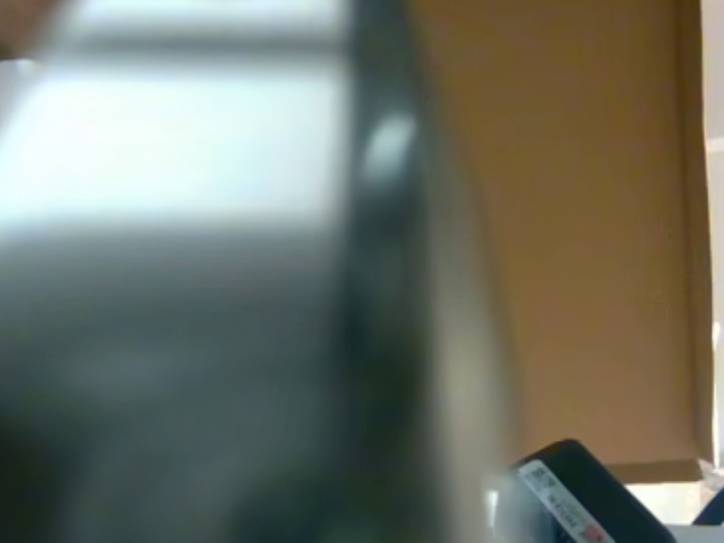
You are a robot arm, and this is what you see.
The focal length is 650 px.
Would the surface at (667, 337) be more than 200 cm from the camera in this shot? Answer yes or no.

no

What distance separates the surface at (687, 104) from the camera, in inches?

36.6 in

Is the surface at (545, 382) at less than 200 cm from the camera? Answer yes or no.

yes

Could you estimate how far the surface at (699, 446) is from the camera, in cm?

94.0 cm

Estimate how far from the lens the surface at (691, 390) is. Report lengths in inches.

36.9 in

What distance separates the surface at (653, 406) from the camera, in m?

0.938 m

